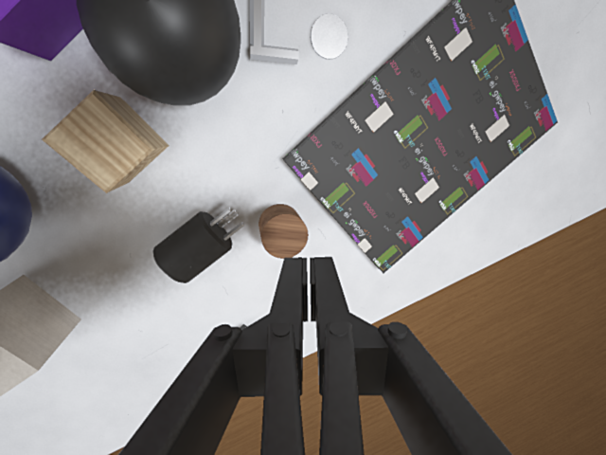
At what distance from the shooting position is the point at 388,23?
17.9cm

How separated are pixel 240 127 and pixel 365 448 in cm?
231.9

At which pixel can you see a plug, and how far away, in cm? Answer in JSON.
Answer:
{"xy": [195, 245], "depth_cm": 17.0}

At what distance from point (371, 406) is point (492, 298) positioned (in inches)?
38.79

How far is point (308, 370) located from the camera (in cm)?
151.8

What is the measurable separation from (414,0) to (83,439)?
416mm

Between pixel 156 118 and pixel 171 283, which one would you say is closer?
pixel 156 118

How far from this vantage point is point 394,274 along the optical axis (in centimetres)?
24.5

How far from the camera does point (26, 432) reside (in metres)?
0.22

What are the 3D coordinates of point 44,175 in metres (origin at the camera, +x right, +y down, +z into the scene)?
(-0.155, -0.031, 0.166)

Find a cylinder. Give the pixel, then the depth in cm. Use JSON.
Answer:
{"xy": [282, 231], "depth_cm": 18.1}

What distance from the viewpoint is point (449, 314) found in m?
1.61

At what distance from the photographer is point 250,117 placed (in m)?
0.18

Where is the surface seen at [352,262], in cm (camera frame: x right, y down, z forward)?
(4.2, 2.9, 23.2)

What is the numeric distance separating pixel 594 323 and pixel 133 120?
2867 mm

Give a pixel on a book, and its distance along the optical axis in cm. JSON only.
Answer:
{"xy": [427, 129], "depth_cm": 19.7}

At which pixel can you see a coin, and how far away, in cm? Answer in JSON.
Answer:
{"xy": [329, 36], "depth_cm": 17.2}

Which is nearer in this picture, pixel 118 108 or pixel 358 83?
pixel 118 108

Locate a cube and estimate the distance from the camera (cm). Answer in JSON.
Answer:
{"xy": [106, 140], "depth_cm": 13.7}

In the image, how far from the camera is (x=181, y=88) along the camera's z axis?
123 mm

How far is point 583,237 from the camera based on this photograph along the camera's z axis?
5.360 feet

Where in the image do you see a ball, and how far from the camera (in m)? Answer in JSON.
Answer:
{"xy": [166, 45], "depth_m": 0.107}

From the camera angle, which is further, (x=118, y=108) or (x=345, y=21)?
(x=345, y=21)
